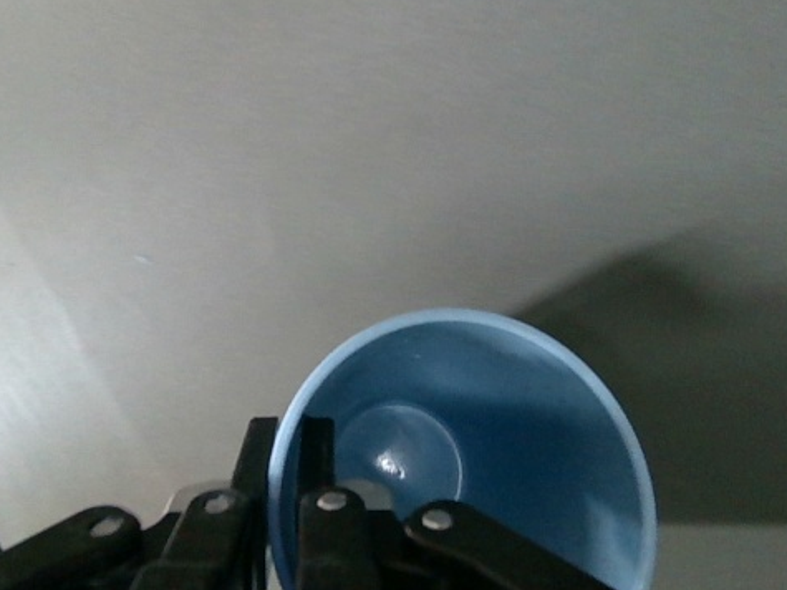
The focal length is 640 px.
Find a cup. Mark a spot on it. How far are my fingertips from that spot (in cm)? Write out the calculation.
Where the fingertips would meet: at (292, 483), depth ≈ 16.4 cm
Cup: at (461, 466), depth ≈ 20.3 cm
Forward = object depth − fingertip depth = 20.3 − 16.4 = 3.9 cm
Right of the fingertips ≈ 5.1 cm
Down from the fingertips ≈ 0.9 cm
Straight-line distance = √(forward² + right² + down²) = √(3.9² + 5.1² + 0.9²) = 6.5 cm
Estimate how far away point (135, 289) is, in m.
0.356
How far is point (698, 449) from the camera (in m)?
0.177
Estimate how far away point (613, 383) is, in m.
0.186
